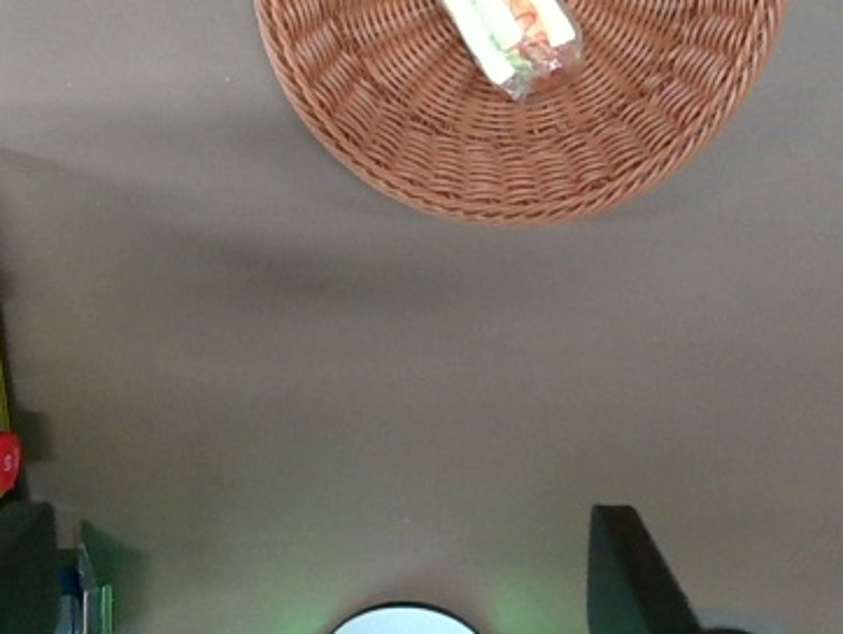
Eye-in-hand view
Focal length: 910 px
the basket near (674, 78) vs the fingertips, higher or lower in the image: higher
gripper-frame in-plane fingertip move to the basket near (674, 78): right: 0.180m, up: 0.078m
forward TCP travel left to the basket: 0.393m
